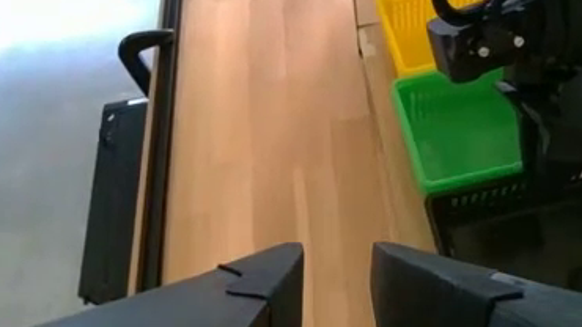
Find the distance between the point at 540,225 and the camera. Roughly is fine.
18 inches

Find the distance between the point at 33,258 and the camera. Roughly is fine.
65 inches

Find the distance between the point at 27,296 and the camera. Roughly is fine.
62 inches

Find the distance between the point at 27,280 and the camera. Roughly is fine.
63 inches

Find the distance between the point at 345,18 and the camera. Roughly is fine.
28 inches

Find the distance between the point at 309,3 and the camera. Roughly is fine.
29 inches

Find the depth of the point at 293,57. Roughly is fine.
27 inches

